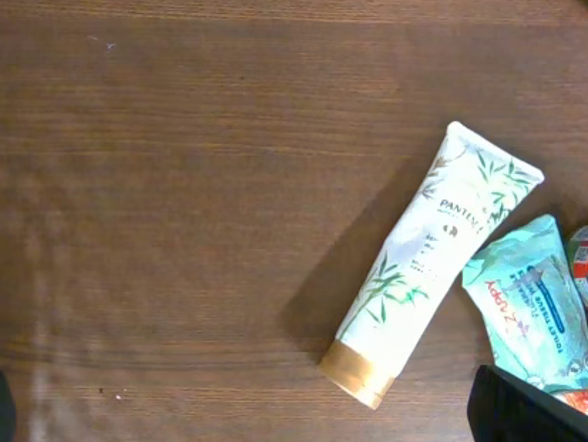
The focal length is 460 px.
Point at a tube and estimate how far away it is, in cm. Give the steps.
Location: (479, 181)
Edges: (330, 378), (499, 148)
Span in the image = √((499 - 330)² + (378 - 148)²) = 285 px
True span ≈ 21.0 cm
Distance from the camera = focal length · true span / span in the image = 460 · 21.0 / 285 = 33.9 cm
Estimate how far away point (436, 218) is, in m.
0.33
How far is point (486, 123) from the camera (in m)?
0.36
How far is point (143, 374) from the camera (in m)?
0.35
